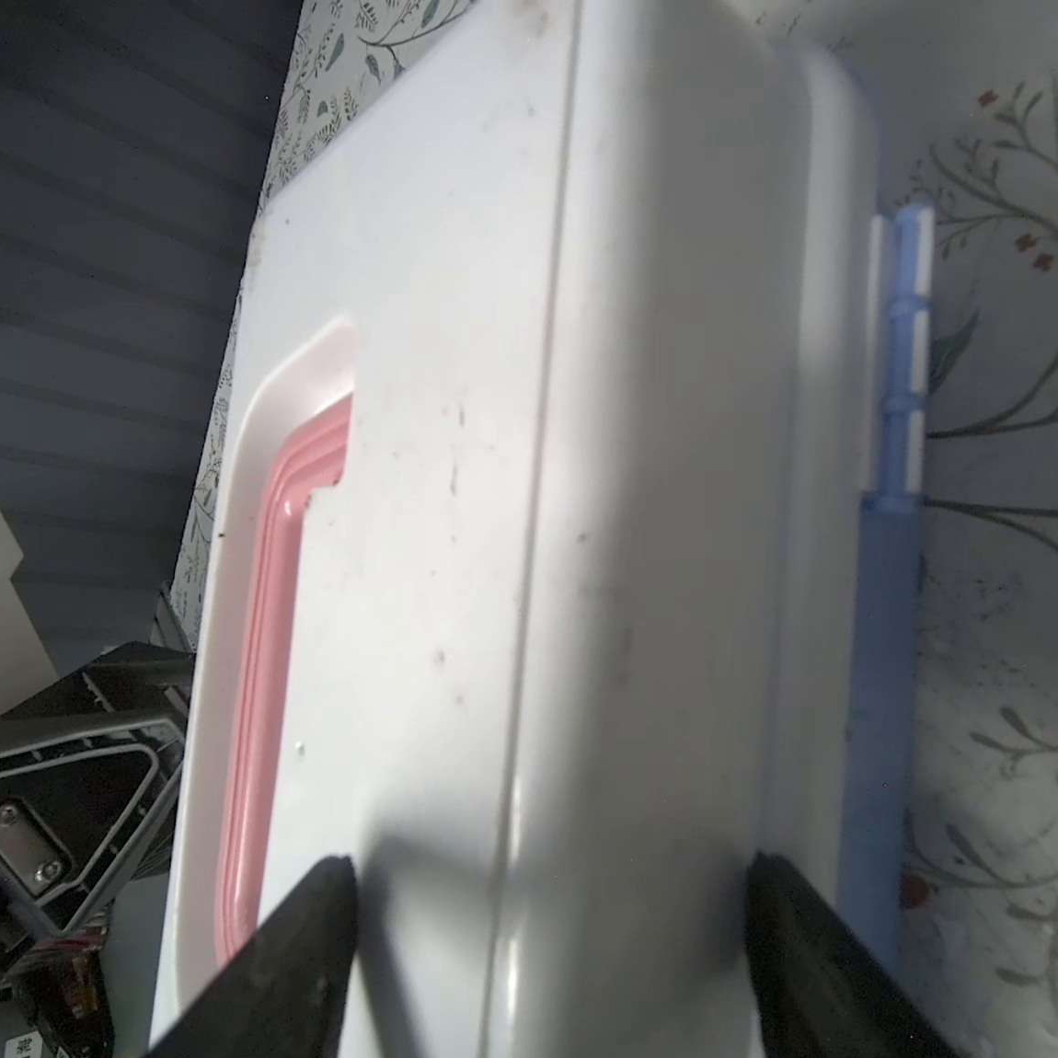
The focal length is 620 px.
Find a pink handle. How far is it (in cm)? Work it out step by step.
Location: (314, 454)
Opposite edges: (216, 940), (315, 417)
Span in the image = √((315 − 216)² + (940 − 417)²) = 532 px
Real span ≈ 12.0 cm
Depth = focal length × real span ÷ span in the image = 620 × 12.0 ÷ 532 = 14.0 cm
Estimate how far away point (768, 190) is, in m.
0.089
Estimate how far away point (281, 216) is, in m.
0.148
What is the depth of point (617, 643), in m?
0.074
